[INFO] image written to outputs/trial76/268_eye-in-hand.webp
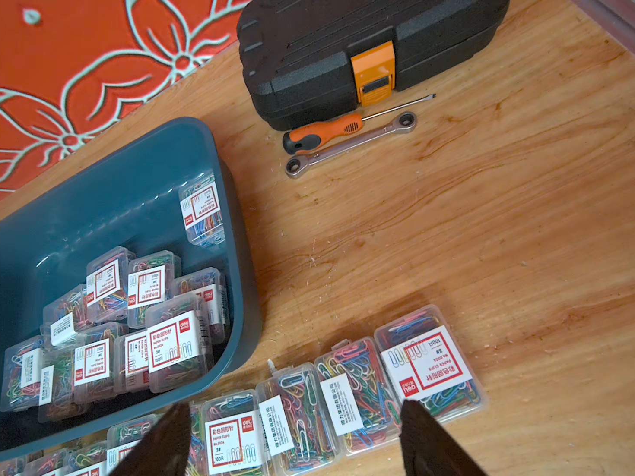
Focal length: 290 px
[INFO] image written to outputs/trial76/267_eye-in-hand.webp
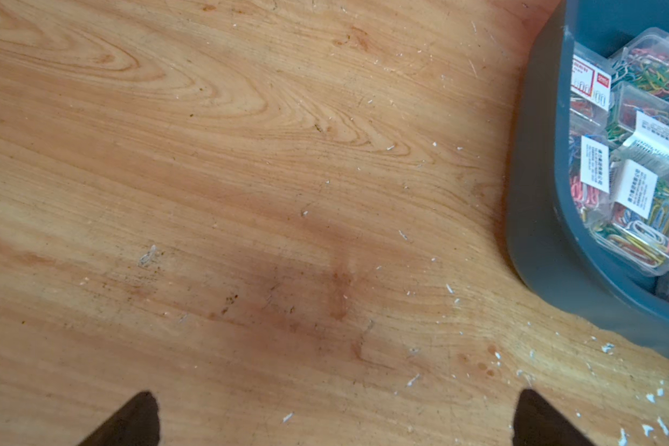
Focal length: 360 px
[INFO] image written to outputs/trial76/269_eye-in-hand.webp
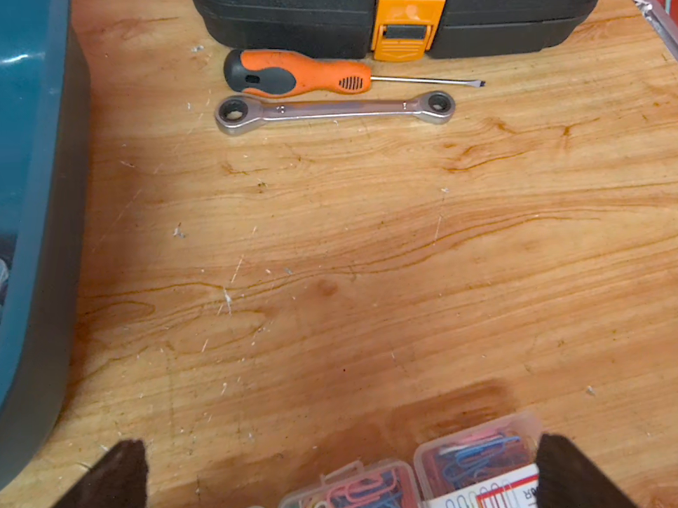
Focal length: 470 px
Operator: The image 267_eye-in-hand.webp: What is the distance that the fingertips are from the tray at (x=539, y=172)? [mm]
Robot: 153
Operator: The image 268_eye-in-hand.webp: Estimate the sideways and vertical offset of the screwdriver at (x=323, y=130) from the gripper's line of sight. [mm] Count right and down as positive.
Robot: (25, -60)
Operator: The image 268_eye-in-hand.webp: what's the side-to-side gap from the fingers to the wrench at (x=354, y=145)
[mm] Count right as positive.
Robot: 56
